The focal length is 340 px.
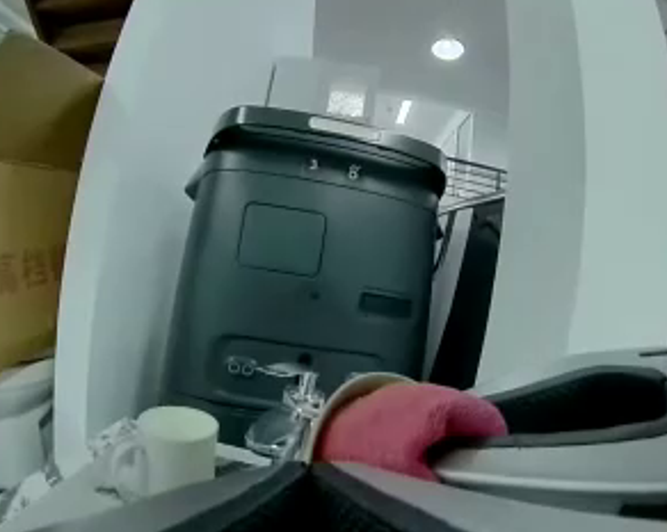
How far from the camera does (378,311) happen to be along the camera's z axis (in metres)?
0.674

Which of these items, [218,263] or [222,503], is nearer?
[222,503]

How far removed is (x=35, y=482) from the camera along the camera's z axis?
20.1 centimetres

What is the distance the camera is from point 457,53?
146.77 inches

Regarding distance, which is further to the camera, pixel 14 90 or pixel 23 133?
pixel 23 133

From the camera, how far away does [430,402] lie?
0.098 meters

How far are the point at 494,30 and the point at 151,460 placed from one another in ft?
15.979

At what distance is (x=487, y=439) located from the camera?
93 millimetres

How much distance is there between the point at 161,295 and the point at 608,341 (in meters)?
0.960

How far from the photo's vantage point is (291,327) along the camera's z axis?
2.076 feet

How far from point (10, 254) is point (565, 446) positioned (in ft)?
2.964

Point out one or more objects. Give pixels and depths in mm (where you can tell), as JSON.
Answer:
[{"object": "dark grey bin", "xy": [309, 263], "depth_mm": 647}, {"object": "bowl", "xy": [348, 389]}, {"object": "white mug", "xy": [174, 450], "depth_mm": 277}]

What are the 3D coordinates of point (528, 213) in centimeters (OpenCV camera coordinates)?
(33.1, -9.2, 55.2)

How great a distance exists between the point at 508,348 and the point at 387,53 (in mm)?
4103

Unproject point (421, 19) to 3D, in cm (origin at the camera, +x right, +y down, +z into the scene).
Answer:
(102.1, -277.4, 346.2)

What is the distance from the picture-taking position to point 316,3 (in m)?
3.264

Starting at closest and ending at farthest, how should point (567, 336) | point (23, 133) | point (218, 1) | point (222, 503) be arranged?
point (222, 503)
point (567, 336)
point (23, 133)
point (218, 1)

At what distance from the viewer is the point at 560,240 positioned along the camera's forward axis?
1.479 ft
